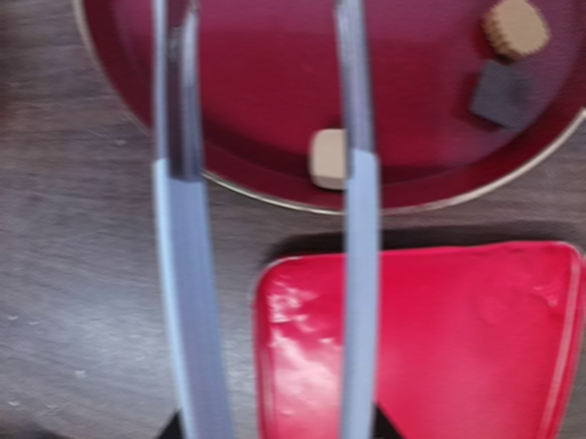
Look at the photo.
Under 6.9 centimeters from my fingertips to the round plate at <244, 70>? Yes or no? no
